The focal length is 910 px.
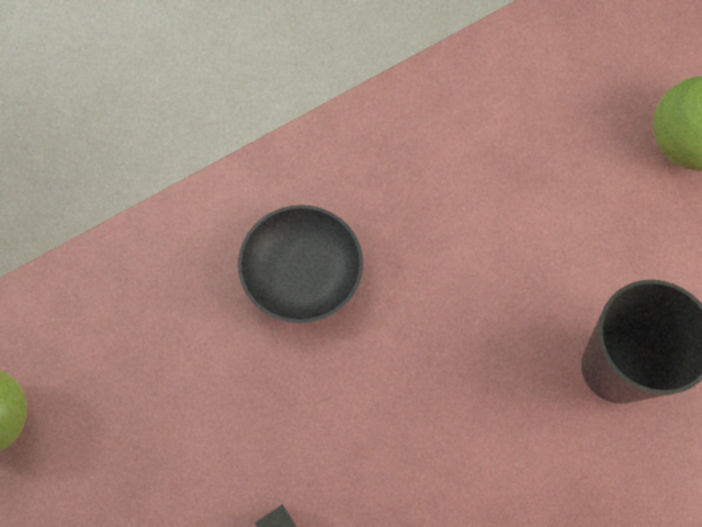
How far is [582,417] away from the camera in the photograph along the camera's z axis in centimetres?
69.6

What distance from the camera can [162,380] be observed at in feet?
2.302

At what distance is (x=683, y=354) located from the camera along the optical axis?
0.657m

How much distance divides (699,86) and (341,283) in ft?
1.056

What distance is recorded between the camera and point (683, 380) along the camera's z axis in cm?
63.3

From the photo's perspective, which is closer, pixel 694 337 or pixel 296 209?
pixel 694 337

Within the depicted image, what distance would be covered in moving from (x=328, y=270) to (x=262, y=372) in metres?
0.097

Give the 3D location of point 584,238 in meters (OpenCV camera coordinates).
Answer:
(0.191, -0.020, 0.745)

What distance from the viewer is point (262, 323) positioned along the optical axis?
0.718m

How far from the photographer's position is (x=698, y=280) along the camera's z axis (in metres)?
0.735

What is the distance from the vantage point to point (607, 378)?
0.639 metres

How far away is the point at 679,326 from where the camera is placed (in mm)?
658

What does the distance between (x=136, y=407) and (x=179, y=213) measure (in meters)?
0.162

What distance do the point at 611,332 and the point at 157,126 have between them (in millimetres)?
1044

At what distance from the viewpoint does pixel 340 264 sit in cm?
72.9

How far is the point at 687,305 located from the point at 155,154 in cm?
108.7

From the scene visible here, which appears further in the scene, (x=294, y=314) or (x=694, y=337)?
(x=294, y=314)

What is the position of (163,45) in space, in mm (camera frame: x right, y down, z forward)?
(-331, -385, 1612)

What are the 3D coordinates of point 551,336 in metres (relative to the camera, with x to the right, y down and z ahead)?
(0.158, 0.057, 0.717)

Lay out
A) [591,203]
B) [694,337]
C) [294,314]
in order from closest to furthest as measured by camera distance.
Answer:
[694,337], [294,314], [591,203]

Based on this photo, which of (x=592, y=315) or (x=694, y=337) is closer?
(x=694, y=337)

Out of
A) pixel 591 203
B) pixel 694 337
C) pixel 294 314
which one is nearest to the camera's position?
pixel 694 337

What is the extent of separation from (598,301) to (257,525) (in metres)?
0.317
